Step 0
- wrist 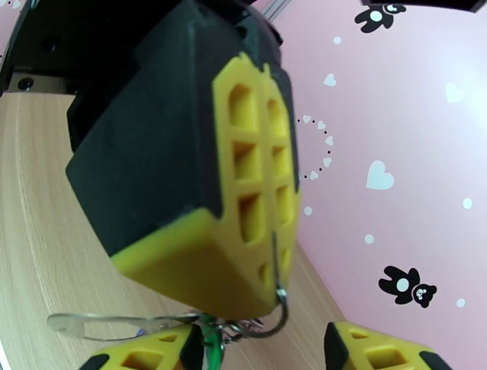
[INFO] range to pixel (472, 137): 42.1 centimeters
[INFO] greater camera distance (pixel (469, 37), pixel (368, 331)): pixel (469, 37)
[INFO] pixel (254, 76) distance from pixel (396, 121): 59.9 centimeters
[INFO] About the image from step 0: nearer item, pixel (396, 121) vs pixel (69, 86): pixel (69, 86)
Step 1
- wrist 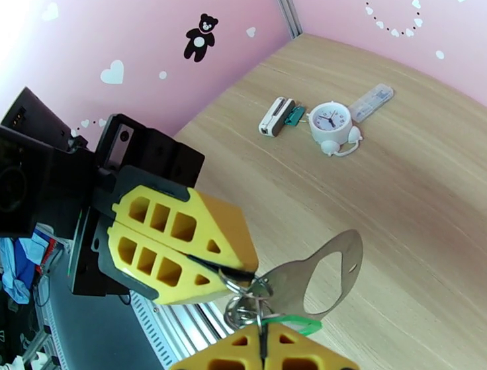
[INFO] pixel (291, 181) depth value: 52.2 centimeters
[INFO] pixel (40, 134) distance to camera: 14.8 centimeters
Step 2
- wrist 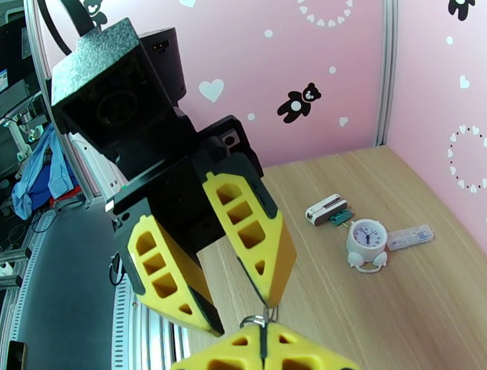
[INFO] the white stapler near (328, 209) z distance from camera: 62.0 centimeters
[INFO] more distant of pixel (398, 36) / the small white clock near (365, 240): pixel (398, 36)
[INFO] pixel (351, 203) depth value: 66.4 centimeters
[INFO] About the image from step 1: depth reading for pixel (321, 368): 6.0 centimeters
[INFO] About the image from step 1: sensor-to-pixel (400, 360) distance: 28.5 centimeters
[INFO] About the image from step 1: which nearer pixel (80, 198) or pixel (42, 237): pixel (80, 198)
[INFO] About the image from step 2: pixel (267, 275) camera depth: 11.2 centimeters
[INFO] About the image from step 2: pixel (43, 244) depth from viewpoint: 66.8 centimeters
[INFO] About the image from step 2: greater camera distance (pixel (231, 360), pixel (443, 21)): pixel (443, 21)
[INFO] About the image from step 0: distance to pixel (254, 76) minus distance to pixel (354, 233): -55.3 centimeters
